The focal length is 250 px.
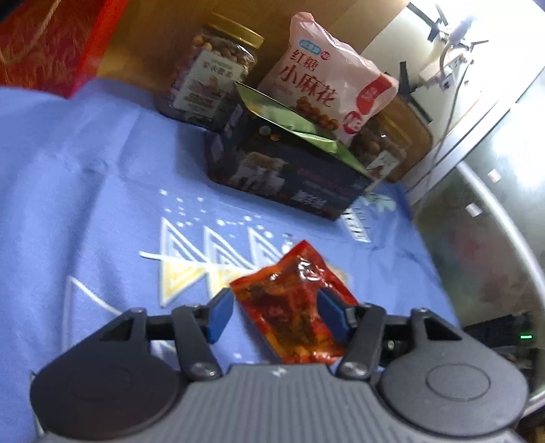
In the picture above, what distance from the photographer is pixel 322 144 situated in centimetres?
33.4

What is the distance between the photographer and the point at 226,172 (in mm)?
247

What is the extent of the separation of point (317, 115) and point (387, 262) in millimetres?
253

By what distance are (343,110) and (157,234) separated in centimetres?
34.9

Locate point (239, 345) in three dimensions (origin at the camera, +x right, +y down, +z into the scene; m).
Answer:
(-0.026, 0.073, 0.153)

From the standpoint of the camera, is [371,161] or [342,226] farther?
[371,161]

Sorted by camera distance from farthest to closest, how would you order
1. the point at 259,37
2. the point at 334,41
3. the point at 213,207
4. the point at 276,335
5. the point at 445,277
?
the point at 445,277
the point at 334,41
the point at 259,37
the point at 213,207
the point at 276,335

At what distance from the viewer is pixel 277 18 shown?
0.946 feet

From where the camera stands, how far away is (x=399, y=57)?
1.252 feet

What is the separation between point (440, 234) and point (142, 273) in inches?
27.82

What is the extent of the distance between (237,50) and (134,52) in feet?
0.566

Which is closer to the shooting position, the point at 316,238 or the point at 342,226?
the point at 316,238

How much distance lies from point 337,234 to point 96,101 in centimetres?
35.4

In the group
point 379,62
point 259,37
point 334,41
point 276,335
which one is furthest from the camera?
point 379,62

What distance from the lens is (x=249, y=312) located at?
0.163 m

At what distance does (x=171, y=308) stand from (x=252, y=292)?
5.5cm

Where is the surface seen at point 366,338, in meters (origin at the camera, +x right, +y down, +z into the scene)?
(0.028, 0.033, 0.072)

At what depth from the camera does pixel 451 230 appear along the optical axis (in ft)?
1.890

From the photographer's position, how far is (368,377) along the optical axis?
0.186 ft

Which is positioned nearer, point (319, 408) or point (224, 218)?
point (319, 408)

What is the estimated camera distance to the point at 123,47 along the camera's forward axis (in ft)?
0.805

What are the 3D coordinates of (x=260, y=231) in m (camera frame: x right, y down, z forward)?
(-0.018, -0.002, 0.237)

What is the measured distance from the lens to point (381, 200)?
54.3cm
